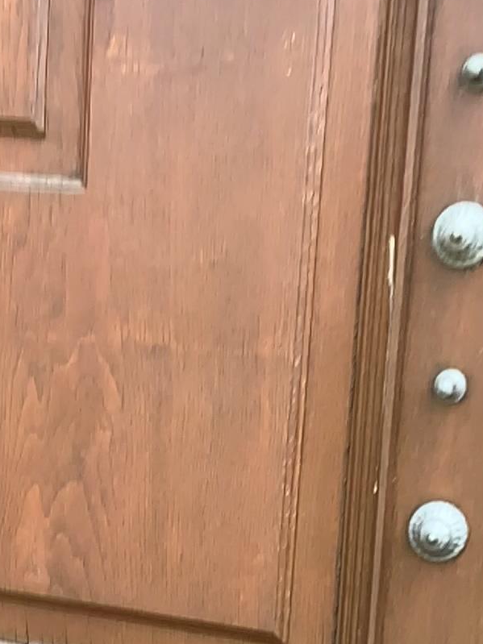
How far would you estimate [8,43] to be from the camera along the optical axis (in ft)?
4.90

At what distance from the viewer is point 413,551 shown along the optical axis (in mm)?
1343

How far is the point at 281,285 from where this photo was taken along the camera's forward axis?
4.59 ft

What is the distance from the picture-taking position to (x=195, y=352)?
1.43 m

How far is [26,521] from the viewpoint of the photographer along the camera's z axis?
1.50 meters

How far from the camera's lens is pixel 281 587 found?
4.60ft

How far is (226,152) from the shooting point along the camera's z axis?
1416mm

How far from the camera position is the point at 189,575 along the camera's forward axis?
1.43m

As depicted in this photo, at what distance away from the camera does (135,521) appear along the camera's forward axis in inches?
57.2
